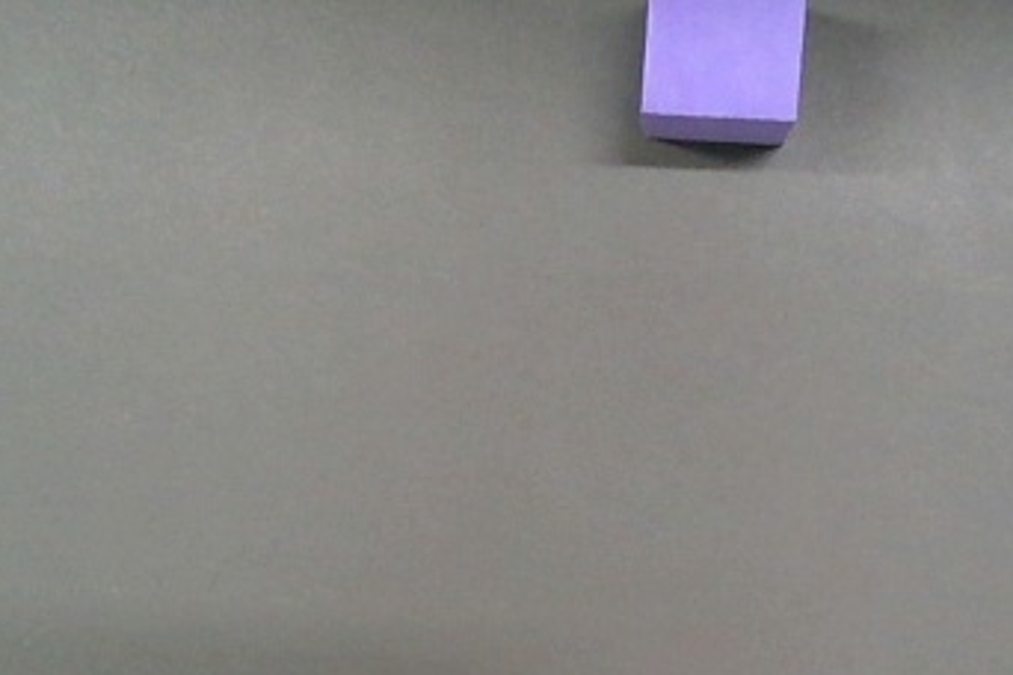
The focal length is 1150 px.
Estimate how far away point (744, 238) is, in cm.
51.2
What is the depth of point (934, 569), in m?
0.526
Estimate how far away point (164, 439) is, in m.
0.544
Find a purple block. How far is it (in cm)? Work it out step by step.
Position in the image: (727, 22)
Opposite edges: (648, 45), (801, 55)
Size in the image = √((801 - 648)² + (55 - 45)²) = 153 px
True size ≈ 6.1 cm
Depth = focal length · true size / size in the image = 1150 · 6.1 / 153 = 45.8 cm
